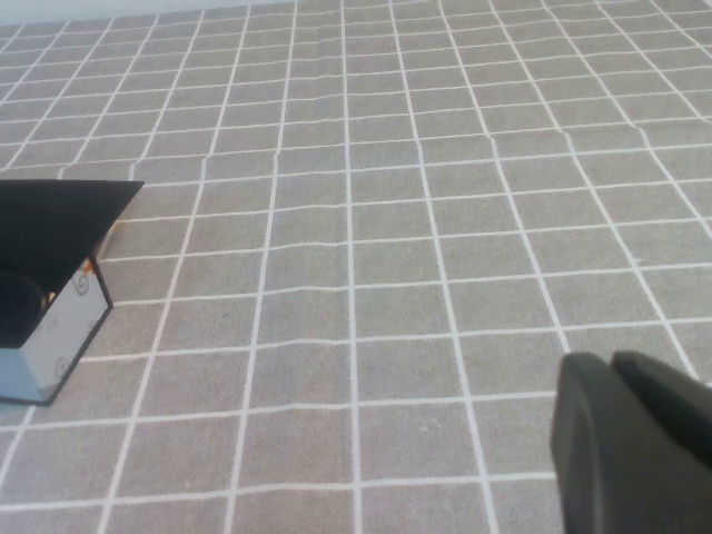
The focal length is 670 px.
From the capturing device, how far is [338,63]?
1.933 feet

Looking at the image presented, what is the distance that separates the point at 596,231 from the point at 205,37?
44.8 centimetres

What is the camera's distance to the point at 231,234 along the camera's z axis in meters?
0.40

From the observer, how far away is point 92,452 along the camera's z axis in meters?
0.28

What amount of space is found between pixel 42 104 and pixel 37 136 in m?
0.06

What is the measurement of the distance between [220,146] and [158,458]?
0.885 feet

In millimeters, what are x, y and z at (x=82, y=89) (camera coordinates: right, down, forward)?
(-227, -159, 580)

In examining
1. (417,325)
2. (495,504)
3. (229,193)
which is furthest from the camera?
(229,193)

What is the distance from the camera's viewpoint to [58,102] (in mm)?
560

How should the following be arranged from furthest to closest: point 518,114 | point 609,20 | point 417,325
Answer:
point 609,20 → point 518,114 → point 417,325

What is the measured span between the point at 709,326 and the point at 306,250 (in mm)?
207

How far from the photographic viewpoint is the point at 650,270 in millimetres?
352

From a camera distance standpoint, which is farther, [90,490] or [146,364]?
[146,364]

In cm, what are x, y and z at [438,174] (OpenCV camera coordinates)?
(6.0, -6.6, 43.7)

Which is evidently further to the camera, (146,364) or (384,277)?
(384,277)

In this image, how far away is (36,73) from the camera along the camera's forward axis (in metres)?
0.61

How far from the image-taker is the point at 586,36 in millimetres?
608

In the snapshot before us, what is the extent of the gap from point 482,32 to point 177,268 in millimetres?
402

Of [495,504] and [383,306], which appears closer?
[495,504]

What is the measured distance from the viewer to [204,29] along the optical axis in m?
0.68

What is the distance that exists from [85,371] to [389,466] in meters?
0.15

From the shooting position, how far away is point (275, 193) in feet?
1.42

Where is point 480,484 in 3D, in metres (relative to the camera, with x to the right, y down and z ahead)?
(0.051, 0.081, 0.259)
